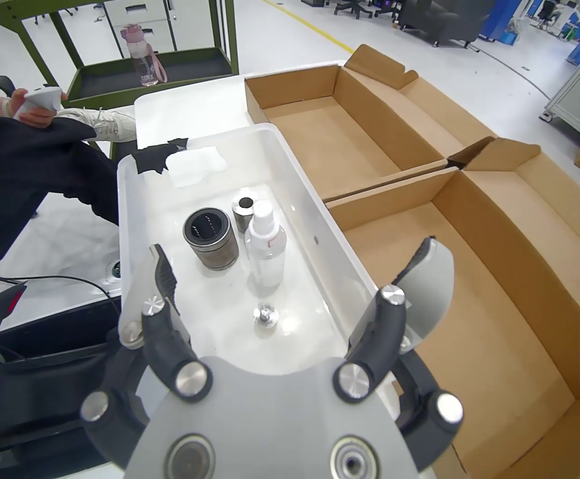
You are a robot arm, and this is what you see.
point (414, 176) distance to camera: 11.3 inches
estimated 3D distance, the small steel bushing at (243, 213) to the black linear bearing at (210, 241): 2.3 inches
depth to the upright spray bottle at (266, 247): 7.1 inches
